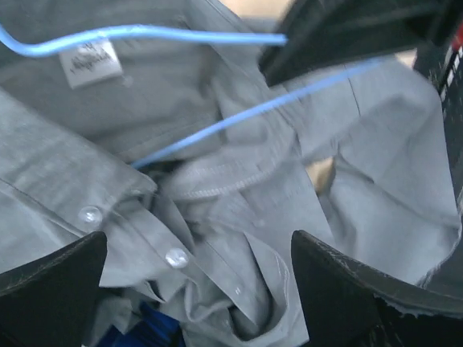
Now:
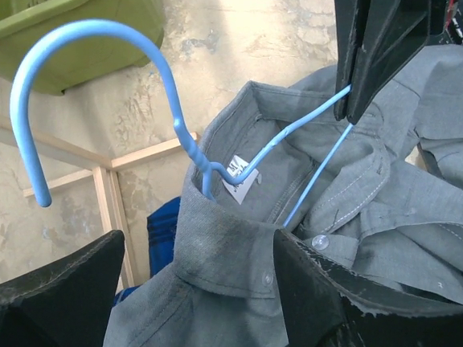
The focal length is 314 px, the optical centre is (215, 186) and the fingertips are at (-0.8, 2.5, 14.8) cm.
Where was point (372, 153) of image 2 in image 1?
[263, 143]
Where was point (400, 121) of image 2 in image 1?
[326, 126]
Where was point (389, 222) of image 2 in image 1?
[234, 219]
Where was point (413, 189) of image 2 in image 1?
[290, 198]
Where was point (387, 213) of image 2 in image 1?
[239, 210]
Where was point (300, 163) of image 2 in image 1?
[201, 103]
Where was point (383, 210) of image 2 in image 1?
[238, 205]
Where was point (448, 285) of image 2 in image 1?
[244, 293]
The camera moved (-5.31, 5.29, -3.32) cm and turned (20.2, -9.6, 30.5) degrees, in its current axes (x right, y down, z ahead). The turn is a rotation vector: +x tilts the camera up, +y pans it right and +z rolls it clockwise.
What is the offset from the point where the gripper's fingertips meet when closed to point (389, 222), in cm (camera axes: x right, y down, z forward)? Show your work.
Match in image 1: (234, 219)
Lens distortion: small
Corrected for the turn = (234, 219) rotated by (-20.2, 9.6, -30.5) degrees = (338, 306)
Disparity in y = 306 - 222 = 84 px
Pixels from centre = 306 - 186 = 120 px
Depth = (focal length * move down - pixels from centre * move ahead) / disparity = (314 * 5.29 - 120 * (-3.32)) / 84 = (1661.06 - (-398.4)) / 84 = 2059.46 / 84 = 24.5 cm
Right of the camera = (x - centre x) * depth / focal length = (389 - 215) * 24.5 / 314 = 13.6 cm
Down from the camera = (y - centre y) * depth / focal length = (222 - 186) * 24.5 / 314 = 2.8 cm
Offset = (right, down, depth) - fingertips = (13.6, 2.8, 24.5) - (-0.8, 2.5, 14.8) = (14.4, 0.3, 9.7) cm
Between the fingers? no
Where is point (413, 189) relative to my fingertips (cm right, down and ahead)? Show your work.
Match in image 1: (290, 198)
Lens distortion: small
Corrected for the turn = (290, 198) rotated by (-20.2, 9.6, -30.5) degrees = (378, 253)
Disparity in y = 253 - 189 = 64 px
Pixels from centre = 253 - 186 = 67 px
Depth = (focal length * move down - pixels from centre * move ahead) / disparity = (314 * 5.29 - 67 * (-3.32)) / 64 = (1661.06 - (-222.44)) / 64 = 1883.5 / 64 = 29.4 cm
Right of the camera ≈ 18.8 cm
Down from the camera ≈ 0.3 cm
Offset = (right, down, depth) - fingertips = (18.8, 0.3, 29.4) - (-0.8, 2.5, 14.8) = (19.6, -2.2, 14.6) cm
Between the fingers? no
